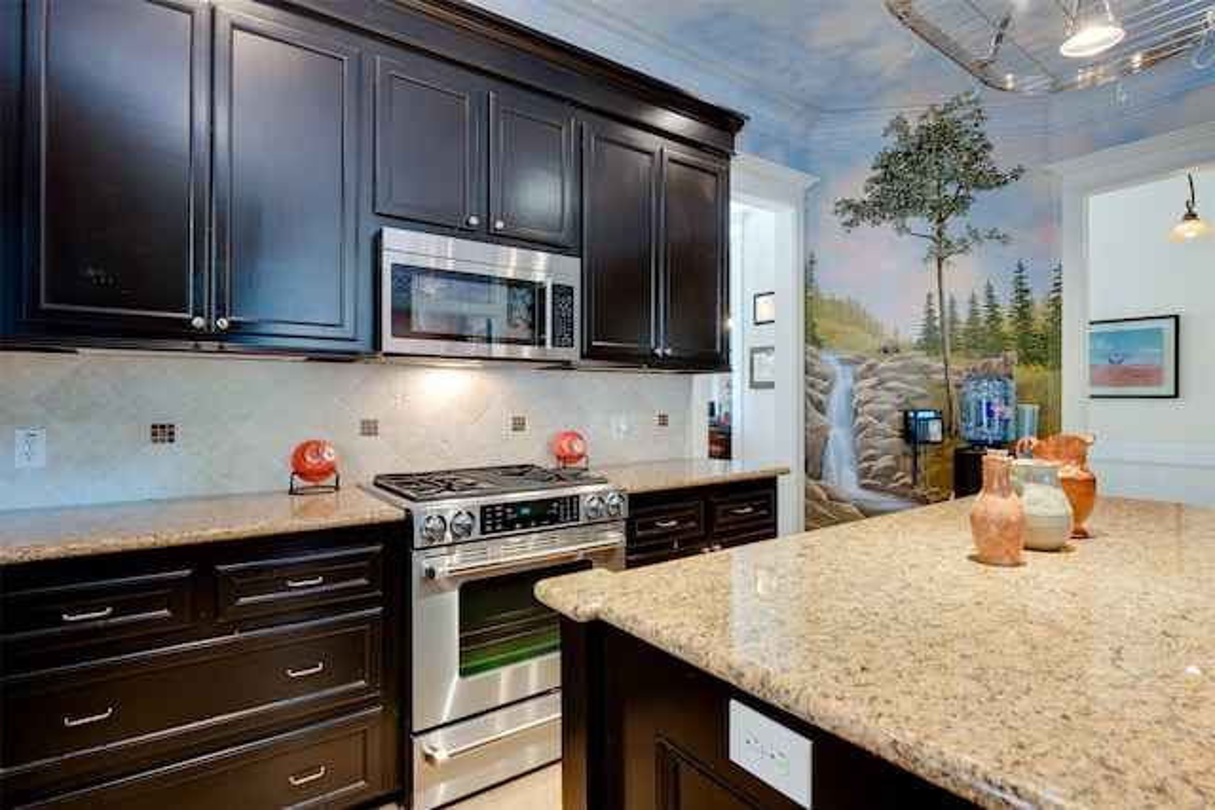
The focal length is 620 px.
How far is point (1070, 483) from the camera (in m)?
1.561
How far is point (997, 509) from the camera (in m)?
1.271
